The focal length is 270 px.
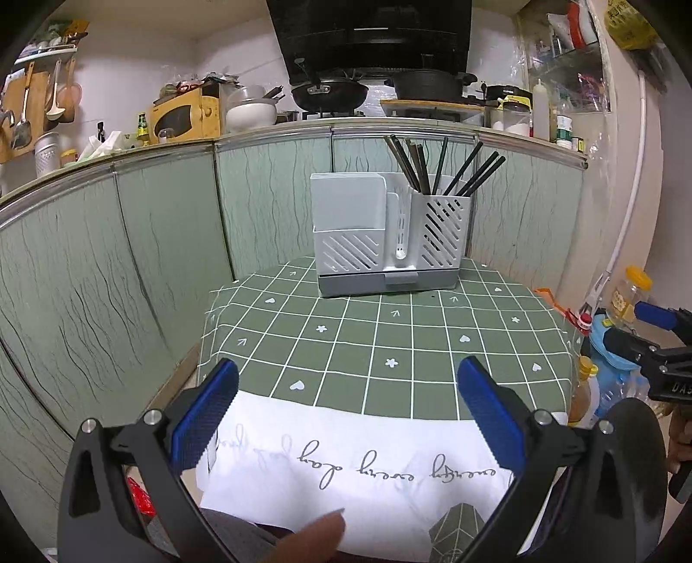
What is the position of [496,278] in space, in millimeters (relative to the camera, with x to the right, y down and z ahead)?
(301, -20, 474)

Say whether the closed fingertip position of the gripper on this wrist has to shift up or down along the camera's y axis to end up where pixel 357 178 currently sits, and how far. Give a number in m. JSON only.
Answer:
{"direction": "up", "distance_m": 0.191}

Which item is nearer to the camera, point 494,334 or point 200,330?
point 494,334

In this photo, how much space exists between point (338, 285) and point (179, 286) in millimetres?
630

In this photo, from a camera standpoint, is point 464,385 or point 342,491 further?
point 342,491

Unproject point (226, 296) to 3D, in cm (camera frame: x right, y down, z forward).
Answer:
(-20.8, 1.4, 43.1)

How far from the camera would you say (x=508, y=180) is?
2.219 feet

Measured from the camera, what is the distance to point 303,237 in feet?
3.035

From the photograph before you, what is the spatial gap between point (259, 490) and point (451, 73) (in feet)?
4.076

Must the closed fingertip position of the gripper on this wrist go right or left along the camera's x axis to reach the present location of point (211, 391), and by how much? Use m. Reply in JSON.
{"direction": "left", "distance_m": 0.049}

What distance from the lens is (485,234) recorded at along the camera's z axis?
2.561ft

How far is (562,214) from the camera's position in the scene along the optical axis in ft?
2.202

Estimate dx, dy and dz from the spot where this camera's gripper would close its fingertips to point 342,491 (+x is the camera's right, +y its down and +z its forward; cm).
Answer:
(-0.3, 13.0, 4.0)

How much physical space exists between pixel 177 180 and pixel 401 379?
837 millimetres

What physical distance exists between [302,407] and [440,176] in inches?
16.29

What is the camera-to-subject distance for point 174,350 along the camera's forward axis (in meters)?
0.725

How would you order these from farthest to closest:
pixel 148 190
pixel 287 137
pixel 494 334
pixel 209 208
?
pixel 209 208 > pixel 287 137 > pixel 148 190 > pixel 494 334

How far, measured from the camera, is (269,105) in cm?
75.0

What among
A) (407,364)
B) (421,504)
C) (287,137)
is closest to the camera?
(421,504)

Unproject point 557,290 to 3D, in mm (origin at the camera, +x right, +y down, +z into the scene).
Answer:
(832, 8, 805)

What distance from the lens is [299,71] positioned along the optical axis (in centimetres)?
100.8

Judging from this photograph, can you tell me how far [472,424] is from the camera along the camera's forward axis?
218mm

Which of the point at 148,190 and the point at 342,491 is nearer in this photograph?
the point at 342,491

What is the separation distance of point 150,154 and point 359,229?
0.665 meters

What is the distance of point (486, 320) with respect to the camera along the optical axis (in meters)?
0.359

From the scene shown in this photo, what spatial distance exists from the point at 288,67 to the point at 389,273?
4.243ft

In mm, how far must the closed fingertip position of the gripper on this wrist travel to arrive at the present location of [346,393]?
153
